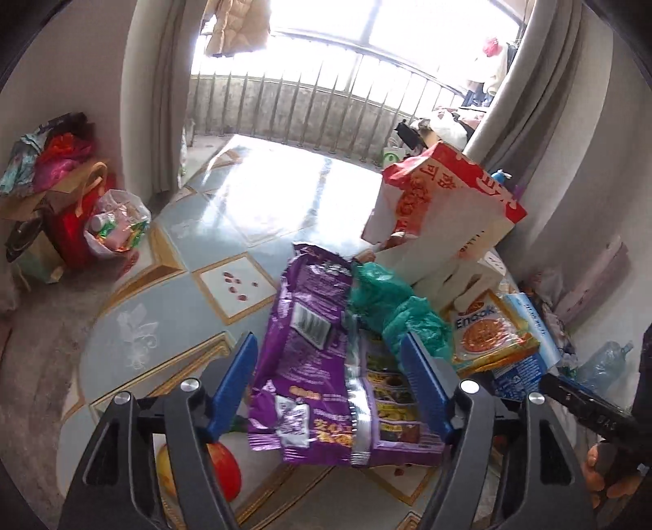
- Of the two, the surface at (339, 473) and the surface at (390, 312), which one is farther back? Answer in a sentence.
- The surface at (390, 312) is more distant.
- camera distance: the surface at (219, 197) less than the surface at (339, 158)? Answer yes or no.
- Yes.
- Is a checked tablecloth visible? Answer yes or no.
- No.
